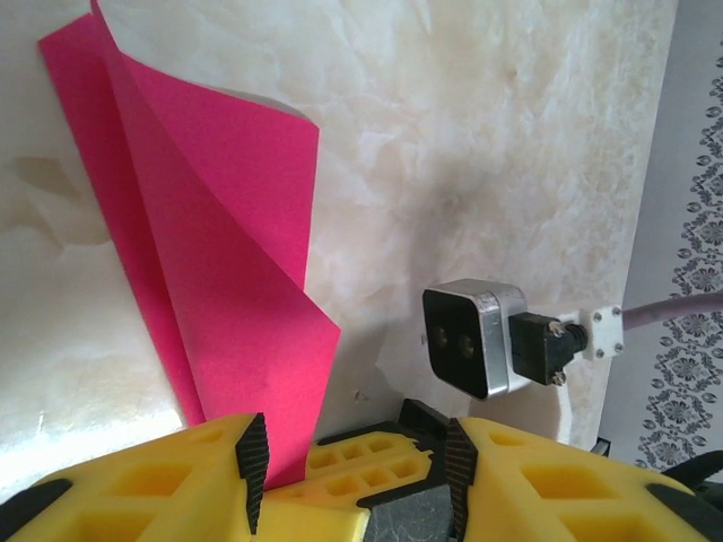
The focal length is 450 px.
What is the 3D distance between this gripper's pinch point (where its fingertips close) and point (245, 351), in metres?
0.059

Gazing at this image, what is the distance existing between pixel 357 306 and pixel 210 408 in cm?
7.1

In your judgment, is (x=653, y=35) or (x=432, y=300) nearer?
(x=432, y=300)

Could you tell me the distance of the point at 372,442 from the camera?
17.8 cm

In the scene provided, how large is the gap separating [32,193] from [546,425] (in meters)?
0.176

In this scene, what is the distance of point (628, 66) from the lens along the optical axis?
0.407 meters

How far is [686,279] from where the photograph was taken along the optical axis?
1.870 feet

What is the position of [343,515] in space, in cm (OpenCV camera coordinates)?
(-0.3, 7.3, 13.3)

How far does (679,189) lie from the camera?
1.878ft

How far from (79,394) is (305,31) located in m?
0.126

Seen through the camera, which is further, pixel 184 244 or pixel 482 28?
pixel 482 28

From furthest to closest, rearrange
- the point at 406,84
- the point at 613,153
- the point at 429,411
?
1. the point at 613,153
2. the point at 429,411
3. the point at 406,84

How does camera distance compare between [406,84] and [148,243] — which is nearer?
[148,243]

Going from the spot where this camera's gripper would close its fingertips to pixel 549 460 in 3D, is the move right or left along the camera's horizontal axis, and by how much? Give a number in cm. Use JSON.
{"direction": "right", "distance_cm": 3.1}

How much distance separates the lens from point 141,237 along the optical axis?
116 millimetres

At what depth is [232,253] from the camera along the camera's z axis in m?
0.132

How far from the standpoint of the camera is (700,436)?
565 mm

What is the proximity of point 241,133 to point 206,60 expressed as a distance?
21mm

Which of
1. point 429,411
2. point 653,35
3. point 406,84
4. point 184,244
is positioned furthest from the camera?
point 653,35

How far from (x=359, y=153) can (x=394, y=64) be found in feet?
0.131

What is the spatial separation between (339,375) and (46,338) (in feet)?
0.353

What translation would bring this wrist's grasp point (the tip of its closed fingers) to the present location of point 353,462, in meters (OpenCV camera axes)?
(-0.001, 0.035, 0.069)

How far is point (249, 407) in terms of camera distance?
0.479ft

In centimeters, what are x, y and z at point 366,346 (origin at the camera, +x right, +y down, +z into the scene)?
(0.5, 3.1, 19.4)

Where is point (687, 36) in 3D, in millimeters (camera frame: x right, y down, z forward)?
(428, -306, 565)

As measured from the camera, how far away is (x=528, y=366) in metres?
0.159

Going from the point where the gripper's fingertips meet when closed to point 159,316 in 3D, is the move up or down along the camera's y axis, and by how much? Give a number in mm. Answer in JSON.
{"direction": "up", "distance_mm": 23}
